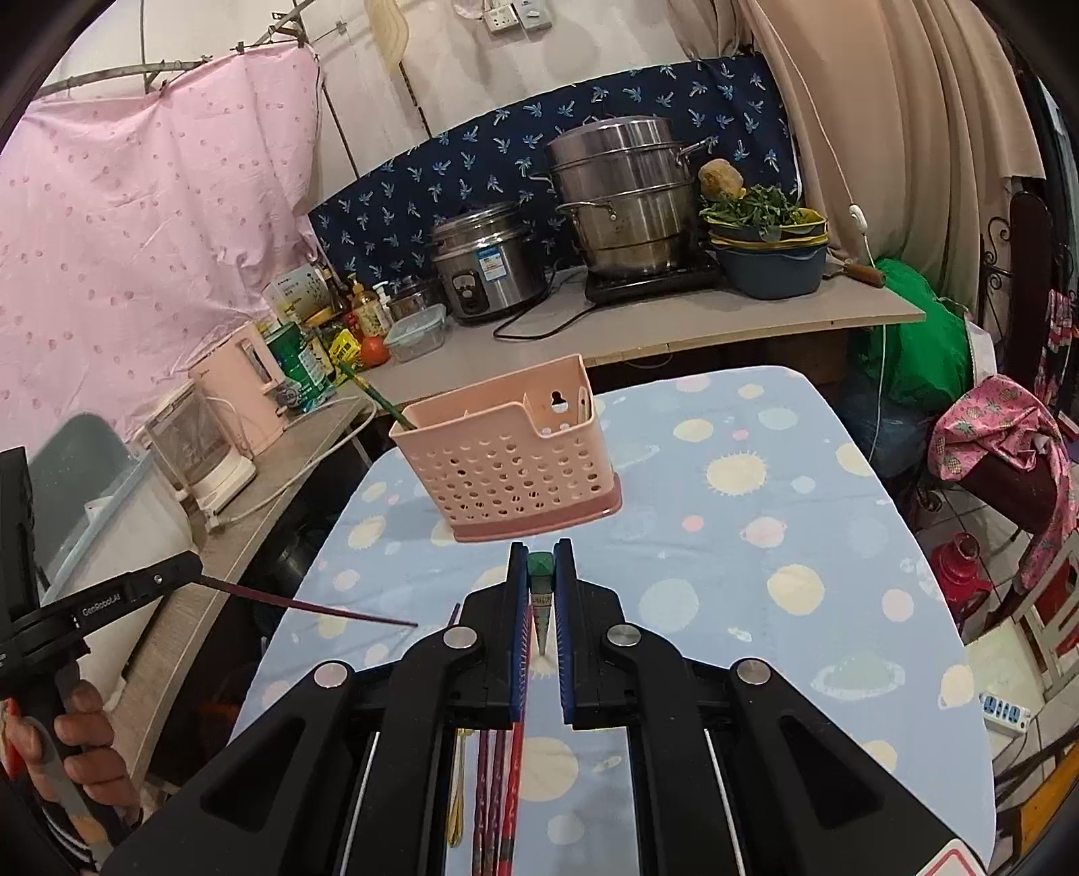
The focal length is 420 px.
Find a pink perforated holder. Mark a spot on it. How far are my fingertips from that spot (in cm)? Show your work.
Where the fingertips would meet: pixel (546, 568), depth: about 12.9 cm
Pink perforated holder: pixel (511, 457), depth: about 36.8 cm
Forward = object depth - fingertip depth = 36.8 - 12.9 = 23.9 cm
Right of the fingertips: about -2.8 cm
Down from the fingertips: about -3.2 cm
Straight-line distance = sqrt(forward^2 + right^2 + down^2) = sqrt(23.9^2 + (-2.8)^2 + (-3.2)^2) = 24.3 cm
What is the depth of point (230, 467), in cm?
62.1
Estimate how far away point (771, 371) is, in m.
0.510
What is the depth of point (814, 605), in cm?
25.0
